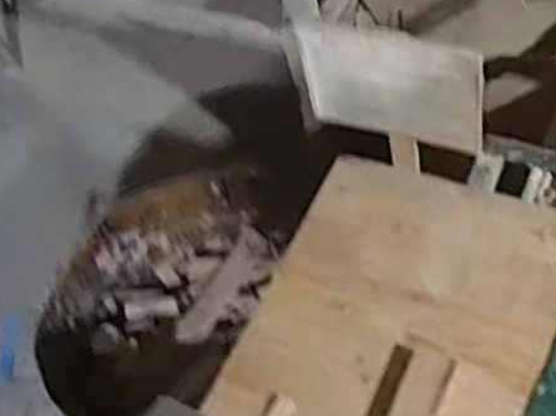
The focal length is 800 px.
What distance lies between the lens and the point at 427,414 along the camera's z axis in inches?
32.64

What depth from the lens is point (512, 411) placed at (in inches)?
32.36

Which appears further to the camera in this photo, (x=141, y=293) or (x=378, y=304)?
(x=141, y=293)

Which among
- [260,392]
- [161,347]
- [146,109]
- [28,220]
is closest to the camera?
[260,392]

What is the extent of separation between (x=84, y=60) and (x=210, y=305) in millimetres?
1135

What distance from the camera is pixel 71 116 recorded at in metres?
2.33

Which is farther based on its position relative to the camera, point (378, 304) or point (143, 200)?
point (143, 200)

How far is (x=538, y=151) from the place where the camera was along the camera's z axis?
1038mm

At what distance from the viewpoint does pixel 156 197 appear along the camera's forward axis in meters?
1.54

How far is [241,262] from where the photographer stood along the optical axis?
163.6 centimetres

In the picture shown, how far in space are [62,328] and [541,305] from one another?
2.856 feet

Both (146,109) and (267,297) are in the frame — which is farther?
(146,109)

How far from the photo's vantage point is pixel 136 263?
1573 millimetres

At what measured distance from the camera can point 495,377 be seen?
0.85 meters

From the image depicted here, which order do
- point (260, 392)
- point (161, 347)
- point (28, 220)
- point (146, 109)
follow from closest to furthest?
point (260, 392), point (161, 347), point (28, 220), point (146, 109)

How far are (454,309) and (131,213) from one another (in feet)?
2.64

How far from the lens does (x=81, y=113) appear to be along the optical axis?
234.8 centimetres

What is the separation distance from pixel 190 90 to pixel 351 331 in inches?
64.82

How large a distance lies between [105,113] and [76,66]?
178 mm

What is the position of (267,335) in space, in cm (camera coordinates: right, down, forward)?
(-1.2, 15.2, 93.9)

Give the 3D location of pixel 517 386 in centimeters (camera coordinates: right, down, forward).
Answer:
(26.0, 19.4, 83.9)

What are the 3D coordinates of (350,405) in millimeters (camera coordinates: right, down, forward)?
(79, 217, 859)

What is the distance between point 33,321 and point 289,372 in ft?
2.13
